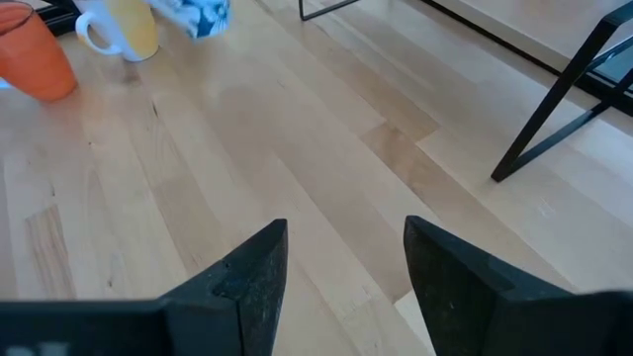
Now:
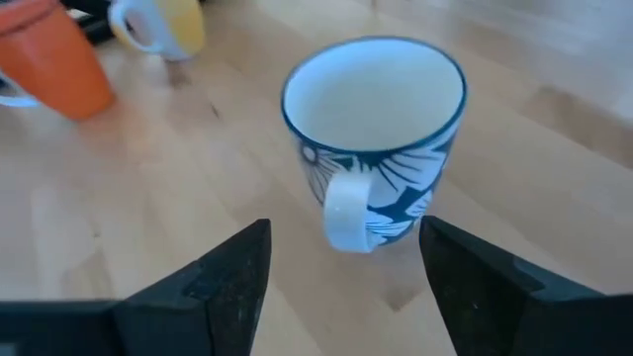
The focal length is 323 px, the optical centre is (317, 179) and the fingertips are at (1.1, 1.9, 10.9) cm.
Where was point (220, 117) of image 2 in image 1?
[158, 114]
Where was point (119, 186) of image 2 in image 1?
[73, 159]
